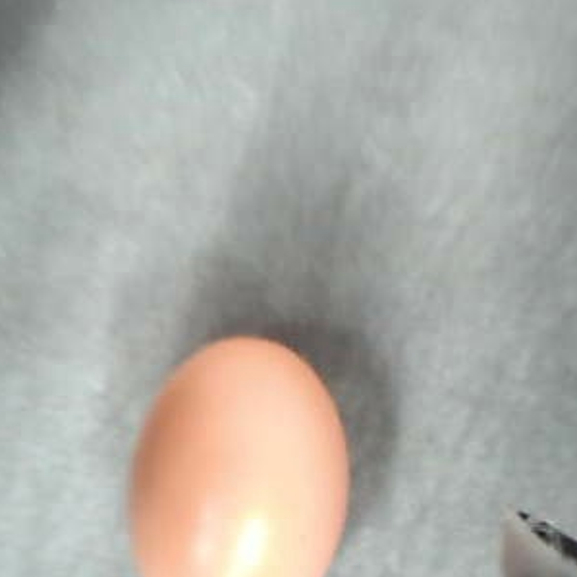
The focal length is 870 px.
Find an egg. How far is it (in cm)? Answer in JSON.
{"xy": [238, 481], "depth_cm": 15.8}
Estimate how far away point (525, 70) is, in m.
0.200
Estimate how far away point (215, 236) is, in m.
0.203
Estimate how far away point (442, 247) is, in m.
0.196
